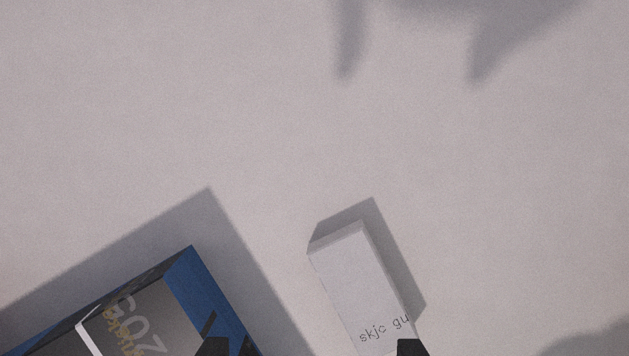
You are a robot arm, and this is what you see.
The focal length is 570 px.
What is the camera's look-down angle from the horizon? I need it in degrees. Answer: 81
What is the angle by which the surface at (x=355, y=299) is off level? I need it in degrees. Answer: 0
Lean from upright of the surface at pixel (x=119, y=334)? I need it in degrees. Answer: 90
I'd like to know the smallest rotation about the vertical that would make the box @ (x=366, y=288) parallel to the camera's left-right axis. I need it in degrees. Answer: 63
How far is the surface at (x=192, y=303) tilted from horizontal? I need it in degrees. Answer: 90
